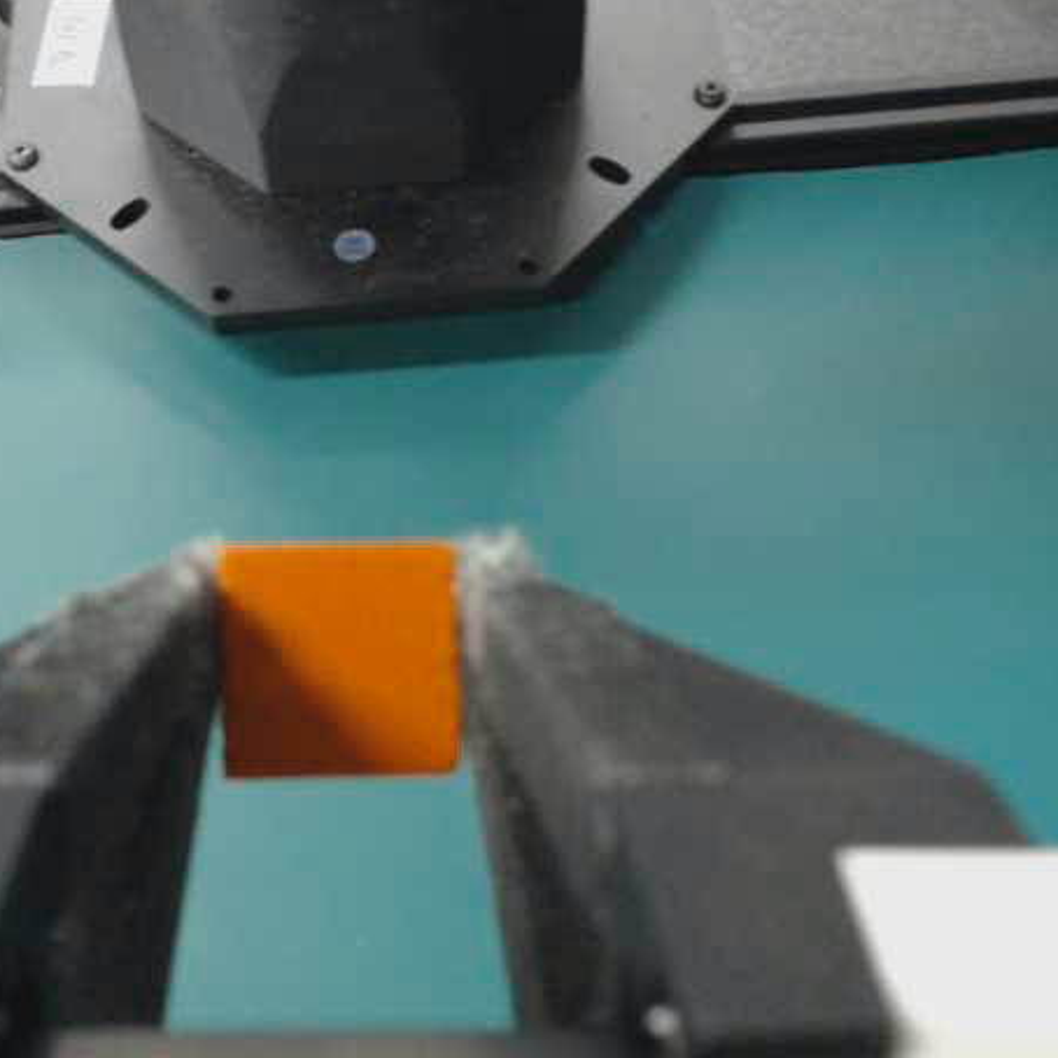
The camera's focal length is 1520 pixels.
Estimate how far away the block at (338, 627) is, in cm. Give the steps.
Real span ~ 2.4 cm
Edge pixels: (337, 544), (342, 775)
Apparent span = sqrt((342 - 337)**2 + (775 - 544)**2) = 231 px
Distance from the camera = focal length * real span / apparent span = 1520 * 2.4 / 231 = 15.8 cm
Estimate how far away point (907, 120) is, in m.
0.432
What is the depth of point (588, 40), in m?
0.438
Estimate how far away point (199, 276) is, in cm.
40.2
